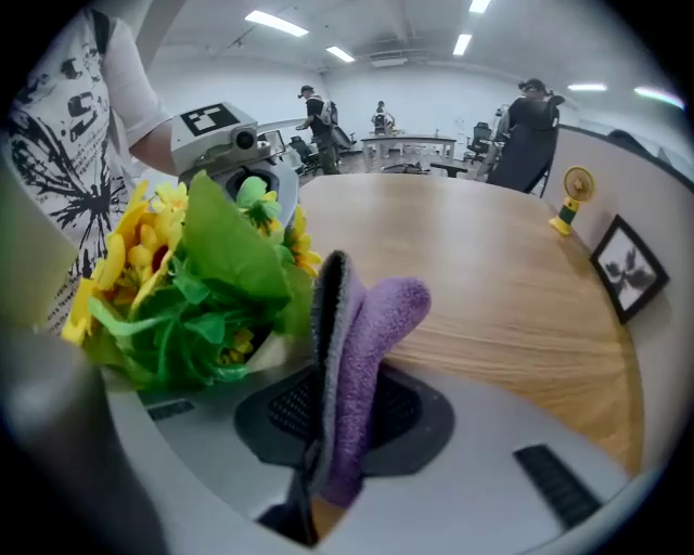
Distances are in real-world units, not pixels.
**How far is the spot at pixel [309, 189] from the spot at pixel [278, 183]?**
39.3 centimetres

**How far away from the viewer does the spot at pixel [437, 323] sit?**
14.4 centimetres

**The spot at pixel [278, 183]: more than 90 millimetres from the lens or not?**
yep

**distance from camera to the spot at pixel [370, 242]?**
24.4 centimetres

